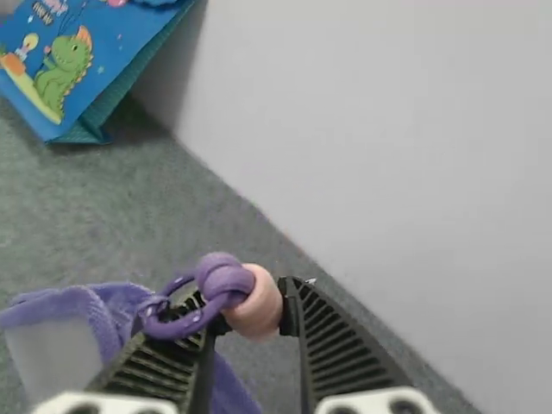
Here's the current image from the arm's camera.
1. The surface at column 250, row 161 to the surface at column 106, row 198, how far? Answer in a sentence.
The vector from the surface at column 250, row 161 to the surface at column 106, row 198 has a length of 7.0 inches.
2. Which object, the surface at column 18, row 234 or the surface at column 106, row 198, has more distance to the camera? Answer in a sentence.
Between the surface at column 18, row 234 and the surface at column 106, row 198, the greater distance from the camera belongs to the surface at column 106, row 198.
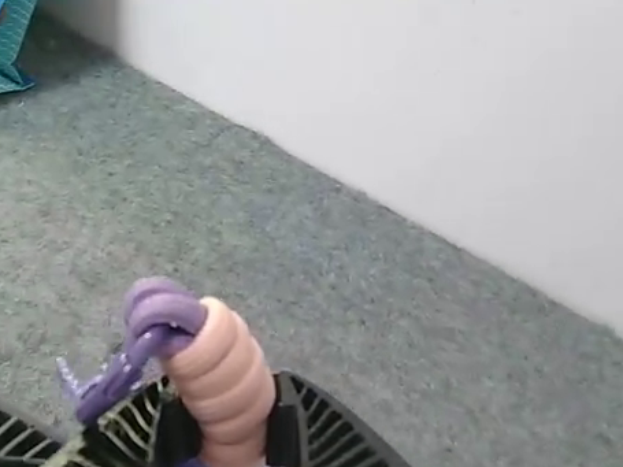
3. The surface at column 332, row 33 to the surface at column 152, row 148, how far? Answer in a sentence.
The vector from the surface at column 332, row 33 to the surface at column 152, row 148 has a length of 6.9 inches.
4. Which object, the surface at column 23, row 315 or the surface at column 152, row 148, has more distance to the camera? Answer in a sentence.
Between the surface at column 23, row 315 and the surface at column 152, row 148, the greater distance from the camera belongs to the surface at column 152, row 148.
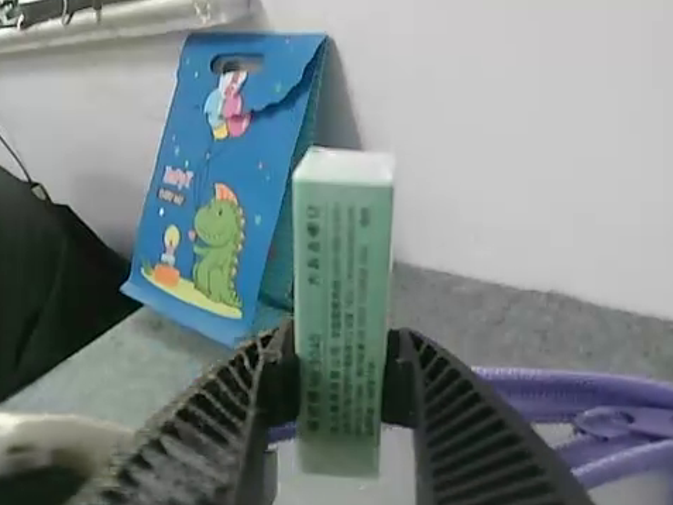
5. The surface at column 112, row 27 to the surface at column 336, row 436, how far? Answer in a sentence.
The vector from the surface at column 112, row 27 to the surface at column 336, row 436 has a length of 25.1 inches.
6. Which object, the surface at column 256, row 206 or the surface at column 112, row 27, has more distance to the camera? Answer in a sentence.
Between the surface at column 256, row 206 and the surface at column 112, row 27, the greater distance from the camera belongs to the surface at column 112, row 27.
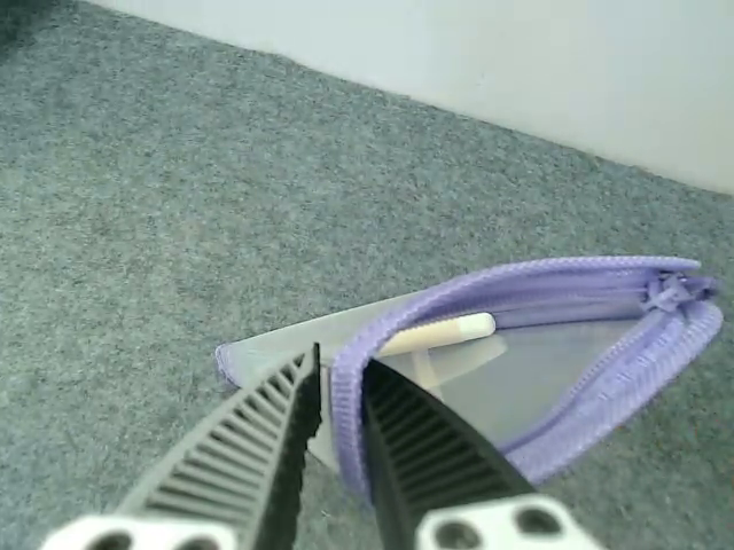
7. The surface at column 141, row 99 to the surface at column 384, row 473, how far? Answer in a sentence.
The vector from the surface at column 141, row 99 to the surface at column 384, row 473 has a length of 14.4 inches.
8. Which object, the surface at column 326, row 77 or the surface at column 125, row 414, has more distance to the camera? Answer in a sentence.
Between the surface at column 326, row 77 and the surface at column 125, row 414, the greater distance from the camera belongs to the surface at column 326, row 77.
